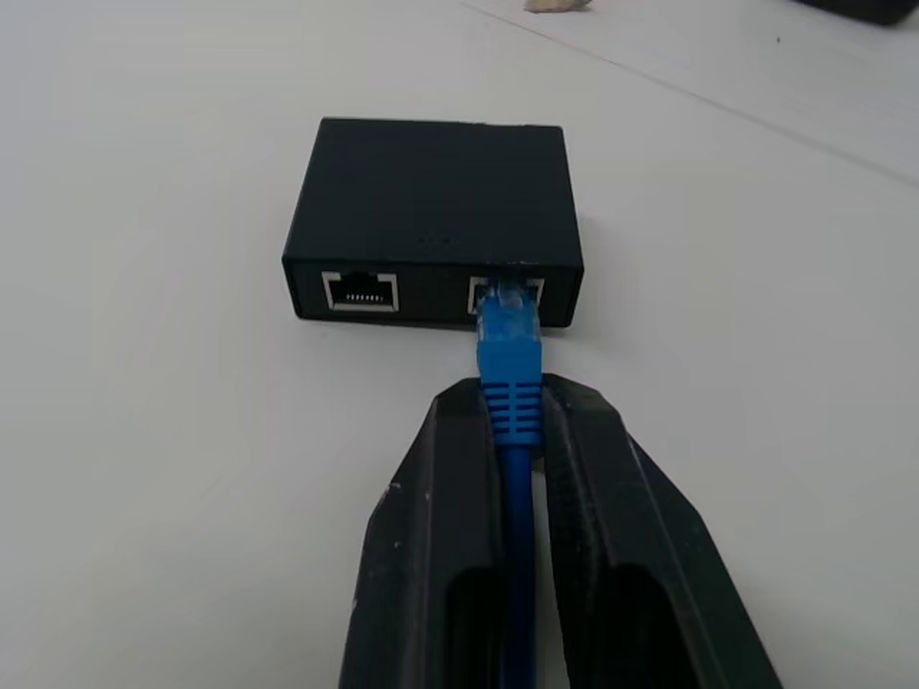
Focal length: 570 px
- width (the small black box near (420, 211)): 5.5 centimetres
